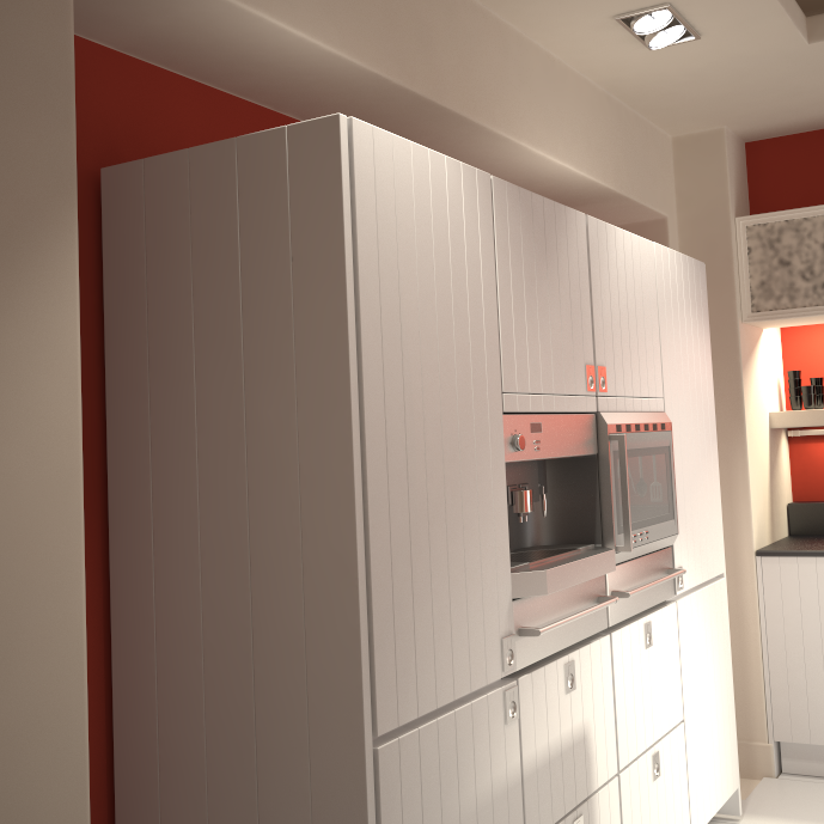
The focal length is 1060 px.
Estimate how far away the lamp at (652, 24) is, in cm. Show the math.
Edge pixels: (615, 17), (699, 36)
Actual size ≈ 30.2 cm
Size in pixels = √((699 - 615)² + (36 - 17)²) = 86 px
Distance from the camera = focal length × actual size / size in pixels = 1060 × 30.2 / 86 = 372.2 cm
